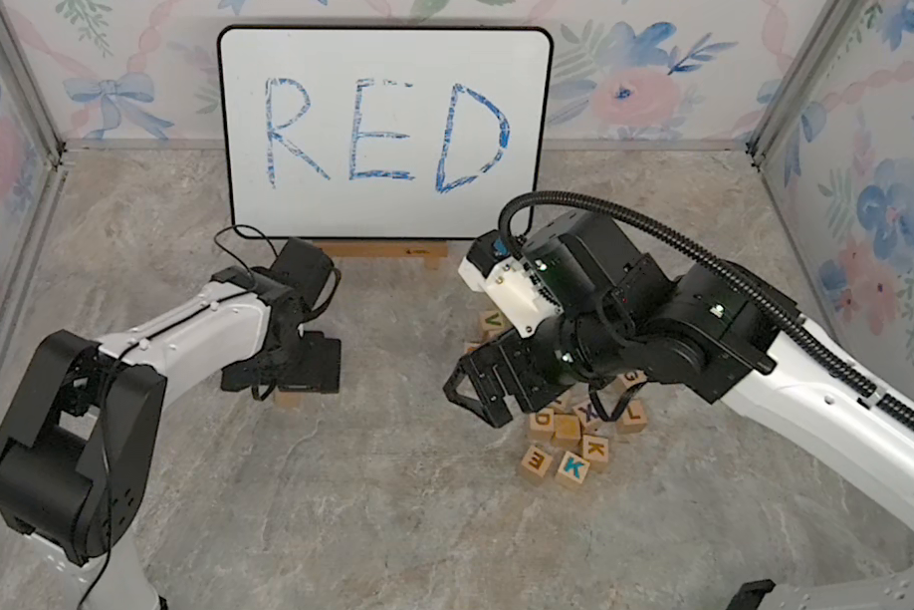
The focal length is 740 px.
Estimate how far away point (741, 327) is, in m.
0.47
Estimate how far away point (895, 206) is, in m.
0.97
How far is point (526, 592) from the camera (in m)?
0.81
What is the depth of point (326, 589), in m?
0.81
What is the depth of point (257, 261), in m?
1.09
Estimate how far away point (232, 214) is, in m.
1.03
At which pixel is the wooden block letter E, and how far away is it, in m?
(537, 461), 0.875 m
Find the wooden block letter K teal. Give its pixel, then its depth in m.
(571, 470), 0.869 m
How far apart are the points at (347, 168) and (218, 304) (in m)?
0.41
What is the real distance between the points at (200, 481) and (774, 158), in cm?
104.5
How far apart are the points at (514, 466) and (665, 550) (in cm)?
18.6
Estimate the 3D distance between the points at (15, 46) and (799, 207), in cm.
124.2
